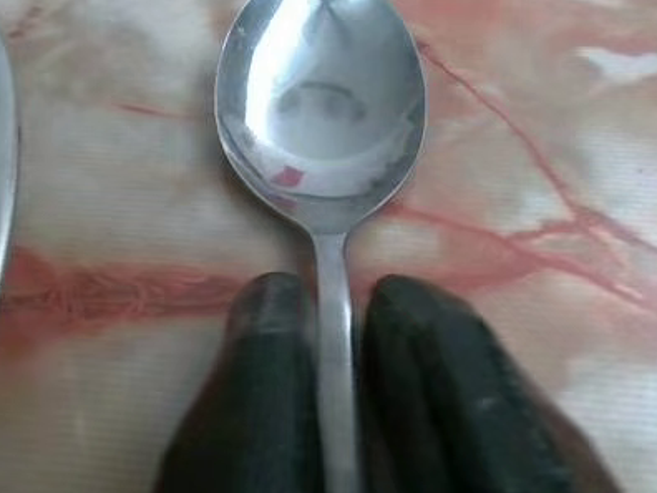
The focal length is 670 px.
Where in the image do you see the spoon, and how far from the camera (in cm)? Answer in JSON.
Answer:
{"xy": [319, 93], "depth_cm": 13.2}

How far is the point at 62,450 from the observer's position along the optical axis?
3.56 inches

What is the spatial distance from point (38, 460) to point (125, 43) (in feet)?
0.309

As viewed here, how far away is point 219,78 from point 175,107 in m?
0.011

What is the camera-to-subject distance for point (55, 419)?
0.306ft

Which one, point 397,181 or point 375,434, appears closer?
point 375,434

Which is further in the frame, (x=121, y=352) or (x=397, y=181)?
(x=397, y=181)

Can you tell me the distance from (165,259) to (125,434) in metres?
0.031

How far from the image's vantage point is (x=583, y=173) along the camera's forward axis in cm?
12.7

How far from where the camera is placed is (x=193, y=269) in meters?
0.110

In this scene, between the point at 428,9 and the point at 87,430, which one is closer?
the point at 87,430

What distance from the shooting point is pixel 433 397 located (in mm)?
78

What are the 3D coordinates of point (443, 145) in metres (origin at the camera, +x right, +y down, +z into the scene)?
(0.022, -0.019, 0.129)

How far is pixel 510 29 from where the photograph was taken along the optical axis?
0.502 ft

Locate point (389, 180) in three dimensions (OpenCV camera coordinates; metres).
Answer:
(0.011, -0.012, 0.125)

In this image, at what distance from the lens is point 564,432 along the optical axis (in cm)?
7.6

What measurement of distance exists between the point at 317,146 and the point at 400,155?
0.62 inches

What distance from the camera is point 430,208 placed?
0.393 feet
